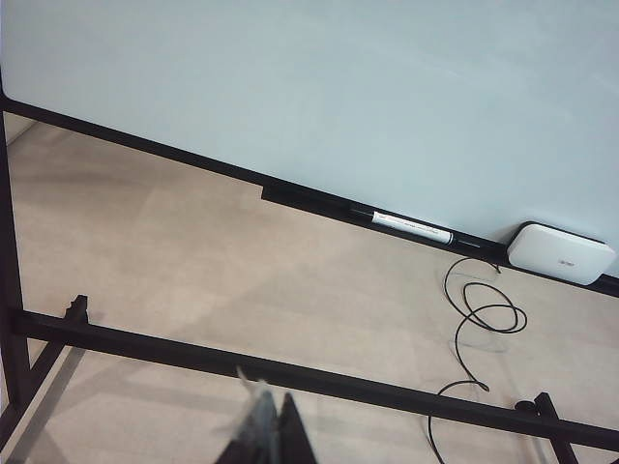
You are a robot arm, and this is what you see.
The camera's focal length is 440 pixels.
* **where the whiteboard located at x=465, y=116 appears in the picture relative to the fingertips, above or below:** above
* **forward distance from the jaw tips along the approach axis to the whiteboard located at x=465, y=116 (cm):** 41.4
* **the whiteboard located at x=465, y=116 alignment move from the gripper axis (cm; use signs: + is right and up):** [+16.5, -4.1]
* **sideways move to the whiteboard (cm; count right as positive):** +16.5
